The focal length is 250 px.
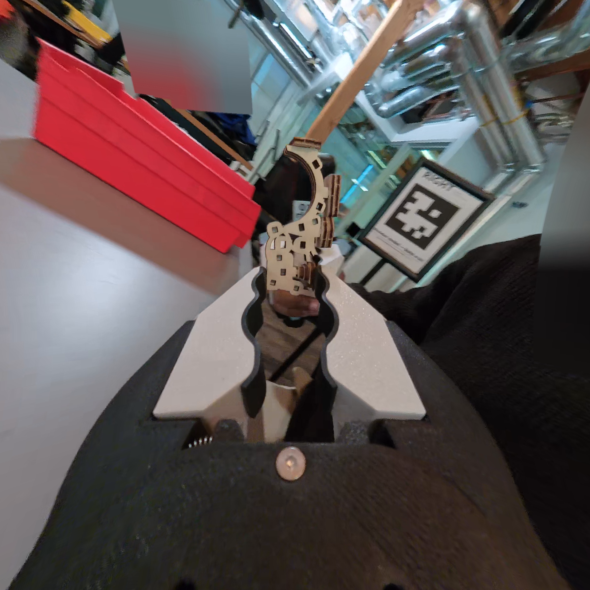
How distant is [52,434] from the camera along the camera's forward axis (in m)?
0.117

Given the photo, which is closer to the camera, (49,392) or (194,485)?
(194,485)

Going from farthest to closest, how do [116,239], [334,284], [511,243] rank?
[511,243]
[116,239]
[334,284]

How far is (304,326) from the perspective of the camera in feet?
7.539

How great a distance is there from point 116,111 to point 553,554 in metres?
0.546

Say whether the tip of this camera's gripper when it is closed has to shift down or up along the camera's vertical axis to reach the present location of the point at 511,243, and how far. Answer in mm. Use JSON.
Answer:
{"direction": "up", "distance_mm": 52}

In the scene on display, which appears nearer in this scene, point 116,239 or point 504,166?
point 116,239

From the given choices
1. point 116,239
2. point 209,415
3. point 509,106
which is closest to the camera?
point 209,415

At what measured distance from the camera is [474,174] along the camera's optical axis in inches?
109.67

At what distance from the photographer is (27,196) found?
225 mm

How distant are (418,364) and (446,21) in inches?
112.18

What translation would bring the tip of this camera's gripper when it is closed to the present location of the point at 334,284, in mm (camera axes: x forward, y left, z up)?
(-36, -19, -9)

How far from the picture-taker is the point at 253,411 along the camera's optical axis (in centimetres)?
7.6

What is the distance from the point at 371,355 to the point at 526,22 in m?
3.505

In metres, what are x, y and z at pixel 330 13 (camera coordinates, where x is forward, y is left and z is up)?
(3.265, -0.472, 3.719)

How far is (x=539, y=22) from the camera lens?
2007mm

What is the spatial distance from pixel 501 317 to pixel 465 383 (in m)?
0.078

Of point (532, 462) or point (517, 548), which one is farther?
point (532, 462)

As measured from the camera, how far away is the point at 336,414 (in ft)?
0.247

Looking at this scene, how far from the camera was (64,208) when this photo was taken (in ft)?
0.808

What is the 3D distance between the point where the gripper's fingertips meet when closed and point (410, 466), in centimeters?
11.6

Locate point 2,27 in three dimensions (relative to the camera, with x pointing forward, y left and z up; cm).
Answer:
(188.5, 222.8, 203.6)

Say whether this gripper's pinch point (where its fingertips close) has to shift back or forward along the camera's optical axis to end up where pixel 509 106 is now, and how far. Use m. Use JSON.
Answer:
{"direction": "forward", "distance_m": 1.883}

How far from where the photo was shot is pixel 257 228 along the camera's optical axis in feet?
7.469

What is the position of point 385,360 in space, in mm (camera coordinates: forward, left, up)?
(78, -28, -21)

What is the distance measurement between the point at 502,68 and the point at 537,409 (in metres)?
2.830

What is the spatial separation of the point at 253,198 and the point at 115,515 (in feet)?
8.639
